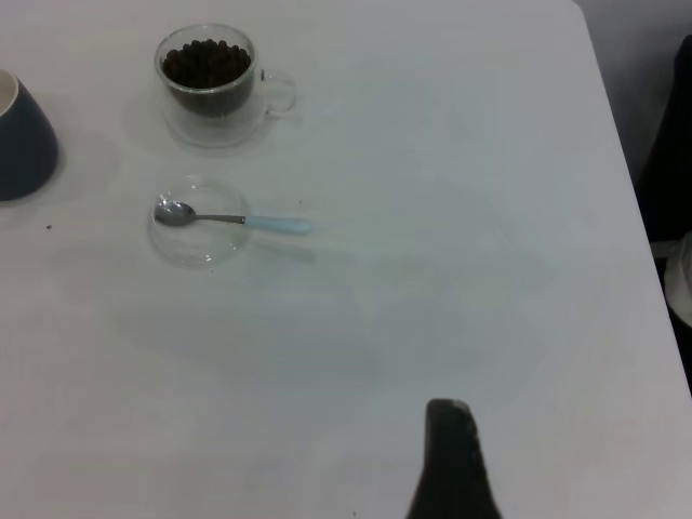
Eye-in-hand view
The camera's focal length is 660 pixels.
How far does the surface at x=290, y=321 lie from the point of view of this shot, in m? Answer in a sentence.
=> The estimated depth of the surface at x=290, y=321 from the camera is 0.519 m.
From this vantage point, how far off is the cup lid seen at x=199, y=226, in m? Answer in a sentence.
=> The picture puts the cup lid seen at x=199, y=226 at a depth of 0.564 m.
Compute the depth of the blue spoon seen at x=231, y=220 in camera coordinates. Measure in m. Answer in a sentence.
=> The blue spoon seen at x=231, y=220 has a depth from the camera of 0.568 m.
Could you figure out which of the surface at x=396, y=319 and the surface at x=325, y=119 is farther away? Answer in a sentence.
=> Of the surface at x=396, y=319 and the surface at x=325, y=119, the more remote from the camera is the surface at x=325, y=119.
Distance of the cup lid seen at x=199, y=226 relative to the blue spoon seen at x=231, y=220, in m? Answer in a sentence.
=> The straight-line distance between the blue spoon seen at x=231, y=220 and the cup lid seen at x=199, y=226 is 0.028 m.
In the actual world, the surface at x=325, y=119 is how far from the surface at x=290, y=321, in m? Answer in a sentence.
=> The real-world distance between the surface at x=325, y=119 and the surface at x=290, y=321 is approximately 0.220 m.
